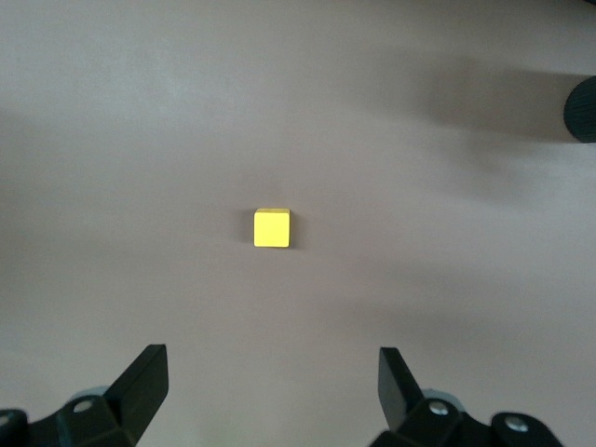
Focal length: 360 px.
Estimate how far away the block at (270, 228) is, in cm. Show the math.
Physical span ≈ 5.3 cm
Opposite edges: (253, 228), (291, 228)
Span in pixels = 291 - 253 = 38 px
Distance = focal length * physical span / span in pixels = 360 * 5.3 / 38 = 50.2 cm
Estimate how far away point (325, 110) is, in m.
0.533
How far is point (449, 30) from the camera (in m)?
0.511
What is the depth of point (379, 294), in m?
0.579
